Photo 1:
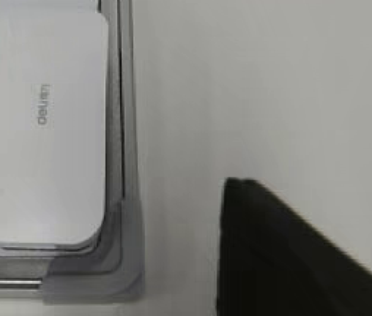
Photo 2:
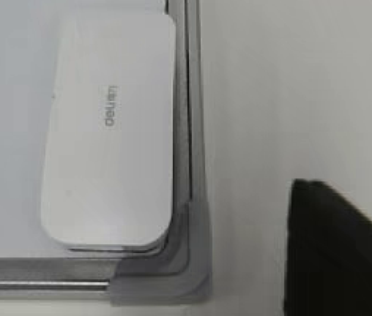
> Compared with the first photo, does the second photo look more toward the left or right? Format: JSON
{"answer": "left"}
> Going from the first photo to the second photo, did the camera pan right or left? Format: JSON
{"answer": "left"}
